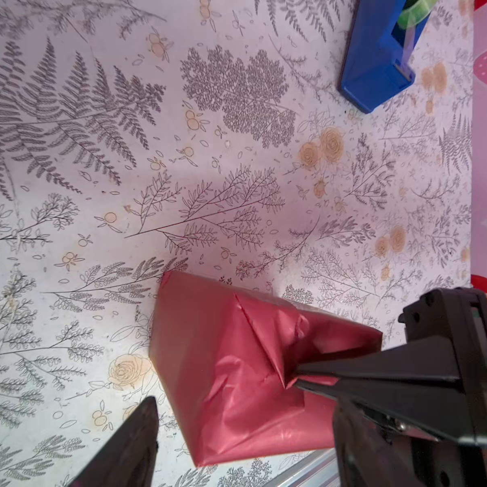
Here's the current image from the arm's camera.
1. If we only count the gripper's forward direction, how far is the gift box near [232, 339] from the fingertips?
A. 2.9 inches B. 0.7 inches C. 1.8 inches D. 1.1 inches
C. 1.8 inches
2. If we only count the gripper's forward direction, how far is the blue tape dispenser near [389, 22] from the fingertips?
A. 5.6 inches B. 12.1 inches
B. 12.1 inches
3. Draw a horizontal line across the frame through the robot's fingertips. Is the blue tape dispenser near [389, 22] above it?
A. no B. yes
B. yes
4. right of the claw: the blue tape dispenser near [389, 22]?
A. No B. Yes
B. Yes
